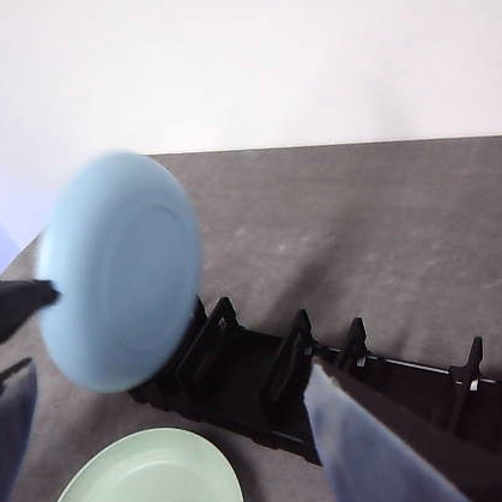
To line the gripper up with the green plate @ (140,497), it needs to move 3.1 centimetres to the left.
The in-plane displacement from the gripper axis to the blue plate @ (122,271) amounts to 3.8 centimetres to the left and 7.7 centimetres down.
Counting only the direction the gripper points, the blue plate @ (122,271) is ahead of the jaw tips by 26.3 centimetres.
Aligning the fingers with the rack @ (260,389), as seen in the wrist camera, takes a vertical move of 21.2 centimetres down.
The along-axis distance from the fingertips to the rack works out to 30.6 centimetres.
